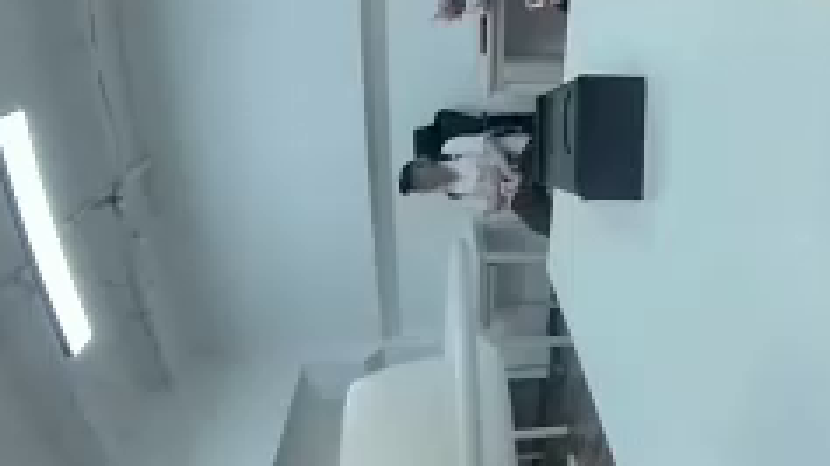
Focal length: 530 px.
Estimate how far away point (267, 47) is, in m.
2.861
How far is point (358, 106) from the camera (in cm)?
310.4
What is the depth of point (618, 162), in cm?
54.8
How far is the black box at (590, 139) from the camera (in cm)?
55.6
